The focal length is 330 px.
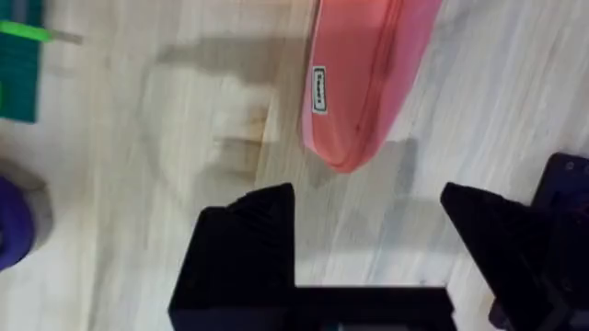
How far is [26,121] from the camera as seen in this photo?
0.298 metres

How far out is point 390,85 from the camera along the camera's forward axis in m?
0.217

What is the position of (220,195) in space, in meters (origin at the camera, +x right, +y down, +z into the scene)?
(-0.069, 0.026, 0.326)

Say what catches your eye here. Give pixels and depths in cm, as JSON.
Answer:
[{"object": "bag", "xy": [369, 83], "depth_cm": 22.3}]

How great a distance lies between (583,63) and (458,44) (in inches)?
4.93

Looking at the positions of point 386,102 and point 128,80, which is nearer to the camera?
point 386,102

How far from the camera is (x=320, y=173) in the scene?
32.8 cm

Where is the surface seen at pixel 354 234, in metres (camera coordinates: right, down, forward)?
(0.065, 0.068, 0.346)

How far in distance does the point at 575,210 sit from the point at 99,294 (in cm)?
49.2

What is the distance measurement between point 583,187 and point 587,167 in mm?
20

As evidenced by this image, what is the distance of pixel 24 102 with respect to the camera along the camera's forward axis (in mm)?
294

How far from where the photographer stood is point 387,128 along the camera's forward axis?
0.234 m

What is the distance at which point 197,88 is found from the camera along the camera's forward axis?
0.303 meters

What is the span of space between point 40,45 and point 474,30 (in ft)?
1.259

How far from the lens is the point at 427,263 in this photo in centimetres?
35.9

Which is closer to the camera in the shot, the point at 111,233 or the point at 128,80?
the point at 128,80

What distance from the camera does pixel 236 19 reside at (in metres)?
0.292

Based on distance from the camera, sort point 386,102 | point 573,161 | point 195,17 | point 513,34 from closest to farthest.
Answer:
1. point 386,102
2. point 195,17
3. point 513,34
4. point 573,161
